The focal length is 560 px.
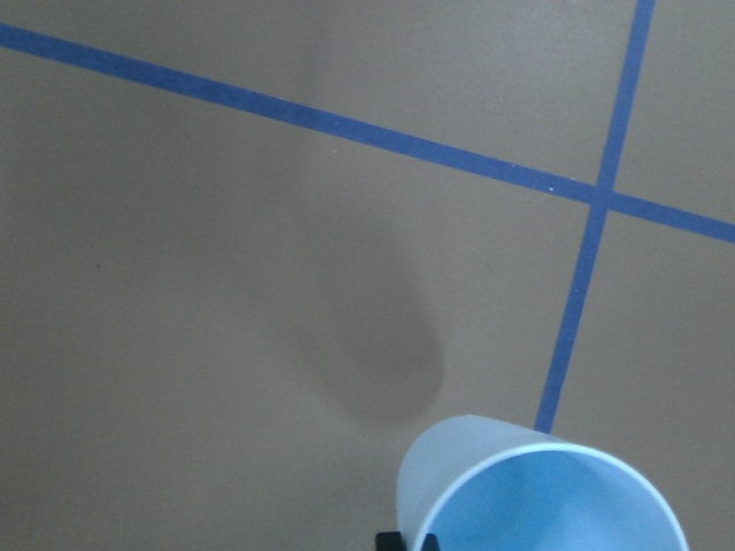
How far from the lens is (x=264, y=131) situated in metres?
0.26

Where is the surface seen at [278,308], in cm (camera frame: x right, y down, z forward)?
(-6.5, 1.5, 26.3)

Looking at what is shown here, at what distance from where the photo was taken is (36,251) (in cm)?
24.4

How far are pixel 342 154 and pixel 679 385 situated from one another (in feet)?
0.70

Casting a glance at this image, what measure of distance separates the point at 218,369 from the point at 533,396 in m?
0.15

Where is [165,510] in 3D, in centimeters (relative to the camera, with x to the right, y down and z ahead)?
(-11.7, 10.9, 25.9)

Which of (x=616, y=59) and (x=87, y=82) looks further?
(x=616, y=59)

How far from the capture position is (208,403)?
0.26 metres

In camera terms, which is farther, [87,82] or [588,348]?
[588,348]

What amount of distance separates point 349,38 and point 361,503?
22.3cm

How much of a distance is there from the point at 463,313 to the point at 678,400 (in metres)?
0.13

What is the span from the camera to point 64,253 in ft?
0.81

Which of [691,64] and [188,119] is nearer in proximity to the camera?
[188,119]

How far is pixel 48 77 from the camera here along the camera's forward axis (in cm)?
24.1

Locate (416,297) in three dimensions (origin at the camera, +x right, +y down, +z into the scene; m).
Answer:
(-0.001, 0.011, 0.273)

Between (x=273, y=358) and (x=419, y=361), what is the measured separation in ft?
0.23

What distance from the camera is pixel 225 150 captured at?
0.839 ft

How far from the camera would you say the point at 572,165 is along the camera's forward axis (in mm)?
283

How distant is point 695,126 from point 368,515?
0.26 m

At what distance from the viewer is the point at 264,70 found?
0.26 meters

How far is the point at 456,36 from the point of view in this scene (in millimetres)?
271
